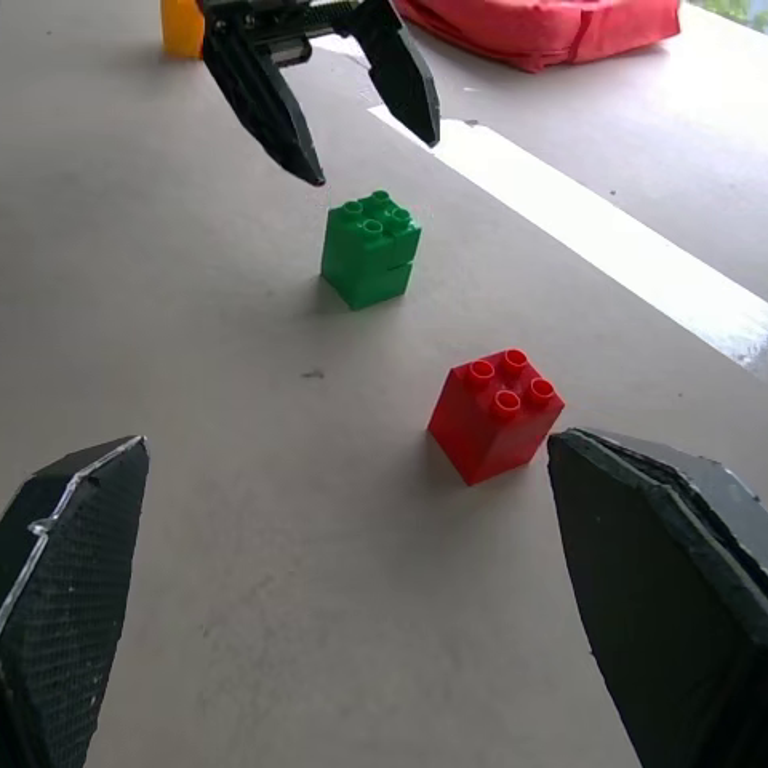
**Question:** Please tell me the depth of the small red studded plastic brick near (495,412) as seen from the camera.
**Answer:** I'd estimate 21.4 cm.

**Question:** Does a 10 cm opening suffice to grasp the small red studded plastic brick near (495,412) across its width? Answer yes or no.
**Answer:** Yes

